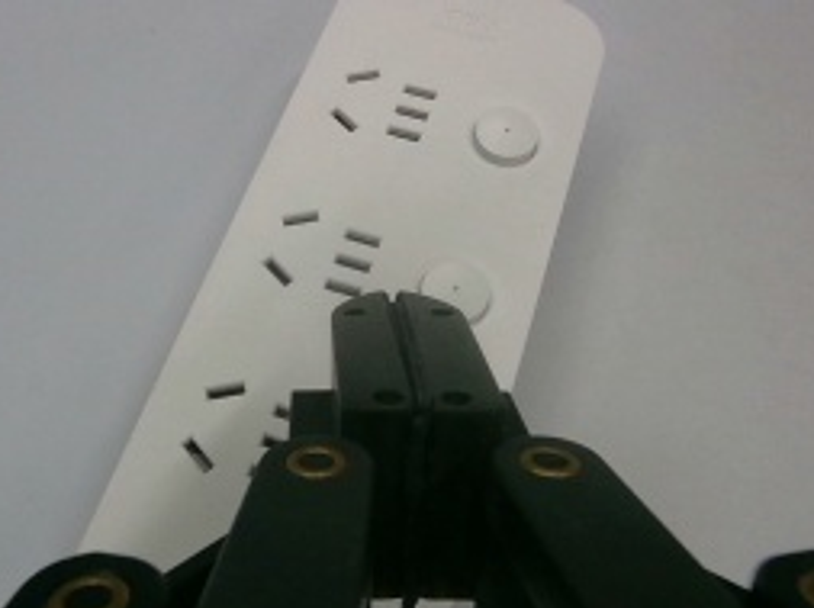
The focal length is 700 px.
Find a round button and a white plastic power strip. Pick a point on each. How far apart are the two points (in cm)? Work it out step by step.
Round button: pixel (503, 130), depth ≈ 15.8 cm
White plastic power strip: pixel (407, 188), depth ≈ 15.5 cm
Difference in the image plane ≈ 2.6 cm
Depth difference = 15.8 - 15.5 = 0.3 cm
Total distance = sqrt(difference in the image plane^2 + depth difference^2) = sqrt(2.6^2 + 0.3^2) = 2.6 cm
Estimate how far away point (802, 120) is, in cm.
19.7
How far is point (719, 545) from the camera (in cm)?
15.3
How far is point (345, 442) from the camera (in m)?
0.079
